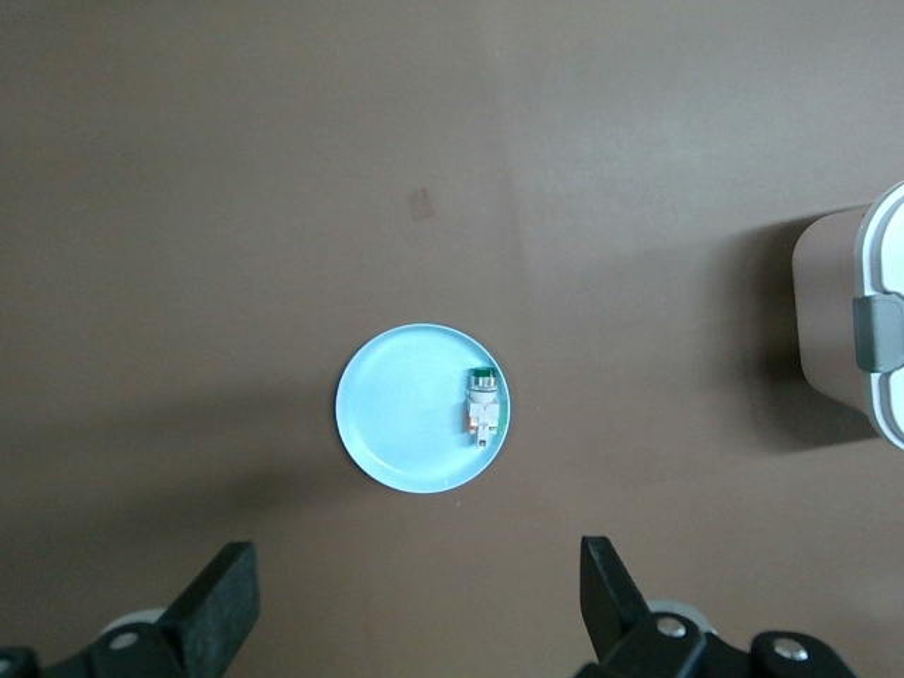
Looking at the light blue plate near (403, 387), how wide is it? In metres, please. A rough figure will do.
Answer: 0.18 m
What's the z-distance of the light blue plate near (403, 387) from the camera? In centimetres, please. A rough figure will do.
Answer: 59 cm
